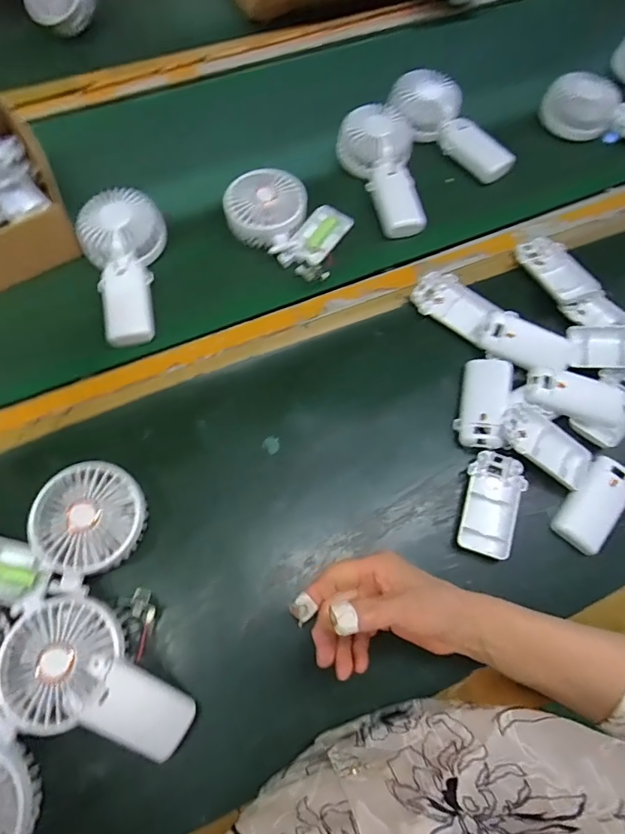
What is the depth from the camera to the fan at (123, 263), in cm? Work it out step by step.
Edges: (108, 190), (150, 341)
True size across the line of sight ~ 16.6 cm
Apparent size = sqrt((150 - 108)**2 + (341 - 190)**2) = 157 px
Focal length ~ 470 px
Depth = focal length * true size / apparent size = 470 * 16.6 / 157 = 49.7 cm
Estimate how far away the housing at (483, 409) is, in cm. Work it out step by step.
Edges: (492, 358), (478, 449)
True size across the line of sight ~ 9.0 cm
Apparent size = sqrt((492 - 478)**2 + (449 - 358)**2) = 92 px
Depth = focal length * true size / apparent size = 470 * 9.0 / 92 = 46.0 cm
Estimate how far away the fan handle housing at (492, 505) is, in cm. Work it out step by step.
Edges: (503, 455), (477, 554)
True size across the line of sight ~ 9.5 cm
Apparent size = sqrt((503 - 477)**2 + (554 - 455)**2) = 102 px
Depth = focal length * true size / apparent size = 470 * 9.5 / 102 = 43.8 cm
